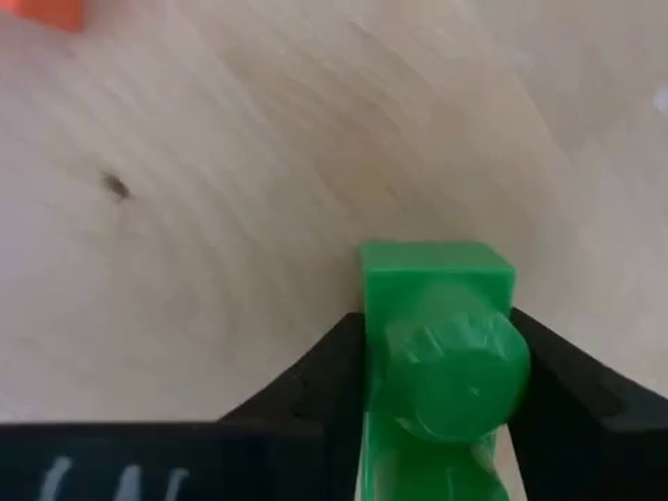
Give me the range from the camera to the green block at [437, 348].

Roughly 0.073m.

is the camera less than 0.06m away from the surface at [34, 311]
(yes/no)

No

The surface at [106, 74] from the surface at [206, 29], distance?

That's roughly 0.022m.

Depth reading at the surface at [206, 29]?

Roughly 0.093m from the viewpoint.

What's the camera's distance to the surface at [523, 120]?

Around 0.100m.

